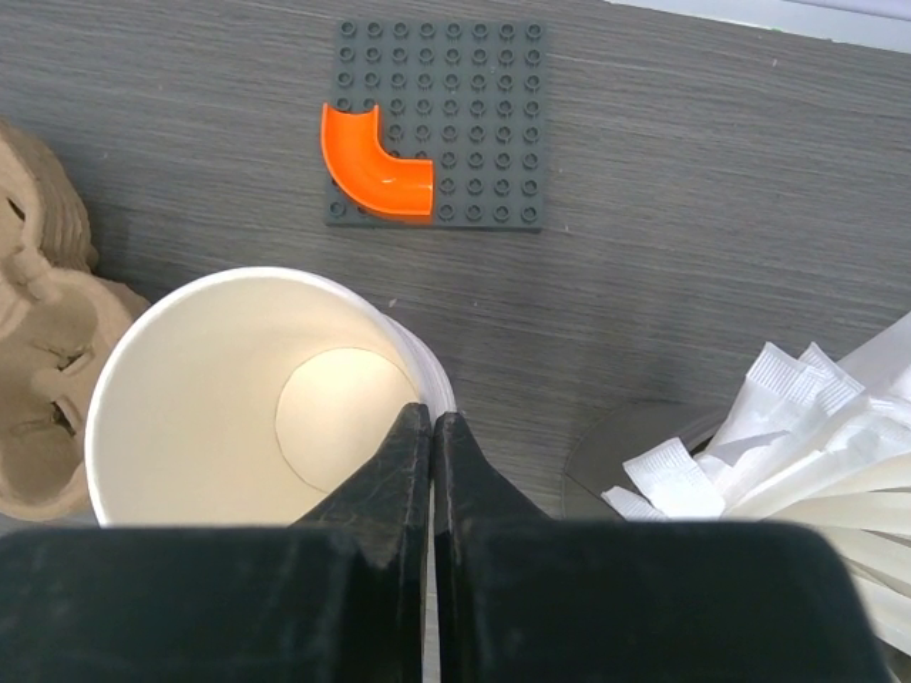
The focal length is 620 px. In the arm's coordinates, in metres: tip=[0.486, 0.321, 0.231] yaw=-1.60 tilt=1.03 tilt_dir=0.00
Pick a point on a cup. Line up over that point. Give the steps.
Cup: pixel (262, 376)
Where the gripper would land: (454, 436)
Gap right in the picture ≈ -0.054 m
Gap up in the picture ≈ 0.015 m
Picture right, in the arm's axes = (cos(yaw), sin(yaw)) = (cos(-1.60), sin(-1.60)) = (-0.029, -1.000)
Picture up, in the arm's axes = (-sin(yaw), cos(yaw)) = (1.000, -0.029)
Move = gap right × picture right + gap up × picture up = -0.054 × (-0.029, -1.000) + 0.015 × (1.000, -0.029) = (0.017, 0.054) m
Goal = tip + move = (0.486, 0.321) + (0.017, 0.054) = (0.503, 0.375) m
Length of the move = √(0.017² + 0.054²) = 0.057 m
Lined up before moving (within 0.02 m)? 0.057 ≥ 0.02, so no
